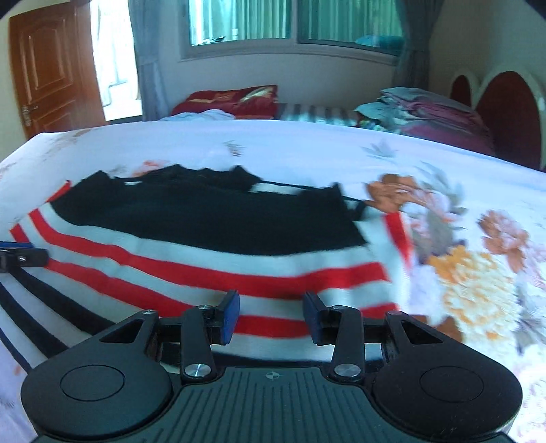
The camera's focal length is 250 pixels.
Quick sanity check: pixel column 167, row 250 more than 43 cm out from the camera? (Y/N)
N

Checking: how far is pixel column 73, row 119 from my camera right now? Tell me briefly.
Pixel column 73, row 119 appears at a camera distance of 170.8 cm.

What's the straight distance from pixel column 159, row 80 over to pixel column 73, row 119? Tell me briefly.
Straight-line distance, pixel column 159, row 80 to pixel column 73, row 119: 107.3 cm.

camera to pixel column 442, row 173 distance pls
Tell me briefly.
Pixel column 442, row 173 lies at roughly 32.5 cm from the camera.

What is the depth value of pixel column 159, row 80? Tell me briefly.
The range from the camera to pixel column 159, row 80 is 157.2 cm.

